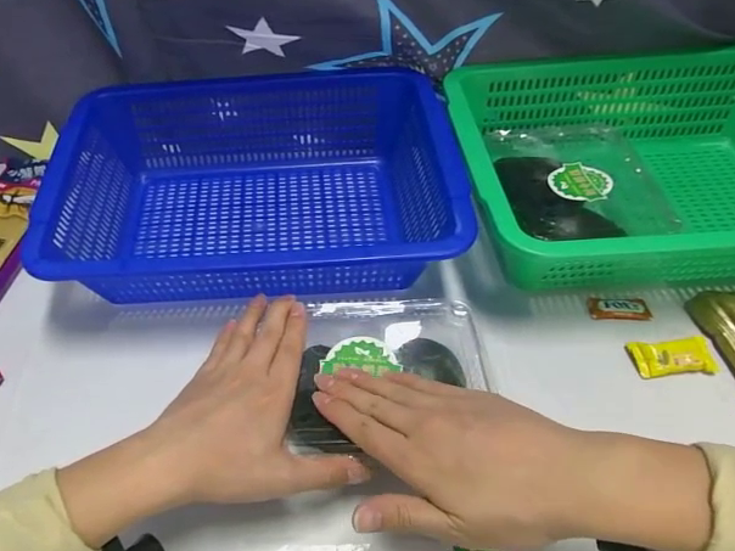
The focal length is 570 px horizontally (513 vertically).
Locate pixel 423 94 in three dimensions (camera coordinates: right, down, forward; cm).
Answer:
(5.1, -18.6, 54.1)

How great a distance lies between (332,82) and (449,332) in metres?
0.302

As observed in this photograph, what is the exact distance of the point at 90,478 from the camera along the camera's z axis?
0.930ft

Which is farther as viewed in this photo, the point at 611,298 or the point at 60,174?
the point at 611,298

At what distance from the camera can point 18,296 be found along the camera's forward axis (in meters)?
0.498

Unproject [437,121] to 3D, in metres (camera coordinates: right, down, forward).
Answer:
(0.061, -0.150, 0.516)

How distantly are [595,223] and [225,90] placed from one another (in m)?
0.372

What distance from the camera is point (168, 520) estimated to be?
388mm

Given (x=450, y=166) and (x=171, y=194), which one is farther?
(x=171, y=194)

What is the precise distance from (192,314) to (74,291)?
12.7 cm

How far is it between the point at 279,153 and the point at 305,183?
54 millimetres

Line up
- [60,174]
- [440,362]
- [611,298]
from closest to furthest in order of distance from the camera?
[440,362] < [60,174] < [611,298]

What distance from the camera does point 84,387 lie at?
1.465 ft

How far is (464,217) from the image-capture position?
44.2 cm

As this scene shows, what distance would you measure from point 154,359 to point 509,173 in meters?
0.368

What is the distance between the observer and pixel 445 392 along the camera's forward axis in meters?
0.358

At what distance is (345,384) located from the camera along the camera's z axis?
378 millimetres

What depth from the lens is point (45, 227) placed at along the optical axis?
0.424 m

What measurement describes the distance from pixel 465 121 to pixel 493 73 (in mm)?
102

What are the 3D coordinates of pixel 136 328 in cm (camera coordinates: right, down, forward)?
(-20.4, 5.3, 48.5)

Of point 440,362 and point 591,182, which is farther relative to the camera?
point 591,182

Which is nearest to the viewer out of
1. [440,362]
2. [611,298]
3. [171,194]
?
[440,362]

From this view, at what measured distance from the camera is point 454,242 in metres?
0.424
